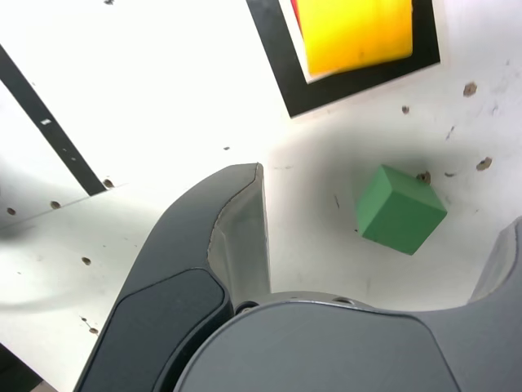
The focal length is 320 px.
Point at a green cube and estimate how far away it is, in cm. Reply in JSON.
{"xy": [400, 208], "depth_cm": 20.2}
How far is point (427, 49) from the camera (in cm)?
19.0
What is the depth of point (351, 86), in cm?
20.6
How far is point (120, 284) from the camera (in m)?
0.335
